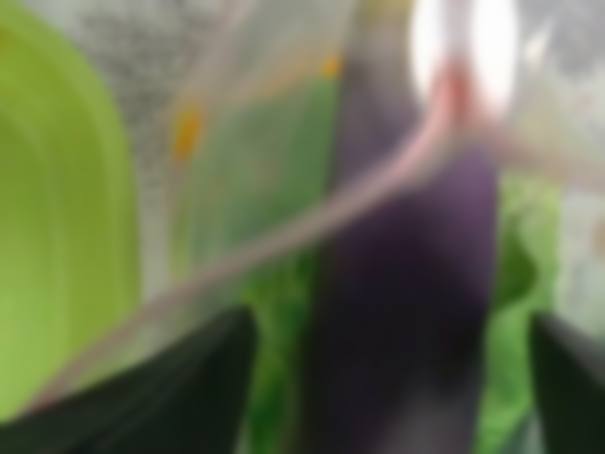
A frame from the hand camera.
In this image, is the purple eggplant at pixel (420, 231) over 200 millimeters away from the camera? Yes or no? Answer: No.
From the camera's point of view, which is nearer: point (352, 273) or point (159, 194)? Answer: point (352, 273)
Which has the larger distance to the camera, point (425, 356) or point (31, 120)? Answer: point (31, 120)
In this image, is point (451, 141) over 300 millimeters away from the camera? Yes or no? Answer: No.
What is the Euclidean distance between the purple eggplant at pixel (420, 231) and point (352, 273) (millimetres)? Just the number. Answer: 17
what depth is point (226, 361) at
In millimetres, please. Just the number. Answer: 126
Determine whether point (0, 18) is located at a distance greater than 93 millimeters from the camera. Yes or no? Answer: Yes.
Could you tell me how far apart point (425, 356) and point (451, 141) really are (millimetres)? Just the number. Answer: 45
